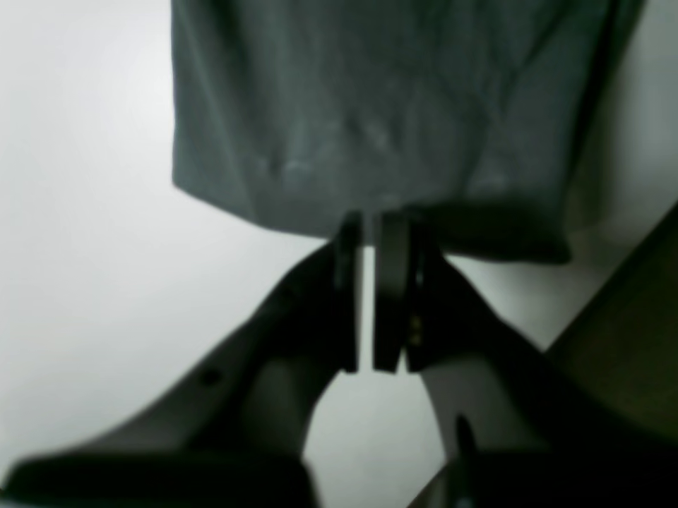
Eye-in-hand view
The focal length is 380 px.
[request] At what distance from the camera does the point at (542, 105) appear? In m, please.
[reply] 0.120 m
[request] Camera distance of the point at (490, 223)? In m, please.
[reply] 0.139 m
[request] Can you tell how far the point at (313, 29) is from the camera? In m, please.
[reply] 0.127 m
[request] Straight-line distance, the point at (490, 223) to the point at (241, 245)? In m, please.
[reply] 0.114 m
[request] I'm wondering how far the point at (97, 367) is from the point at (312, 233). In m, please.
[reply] 0.191 m
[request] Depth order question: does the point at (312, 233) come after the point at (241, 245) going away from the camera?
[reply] no
